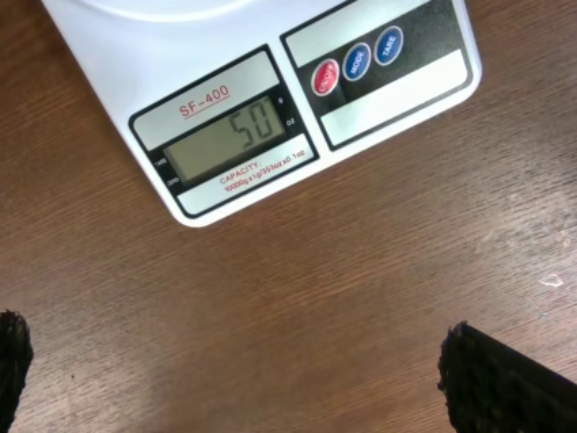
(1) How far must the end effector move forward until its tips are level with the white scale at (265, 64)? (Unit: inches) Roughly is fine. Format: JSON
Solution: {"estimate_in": 5}
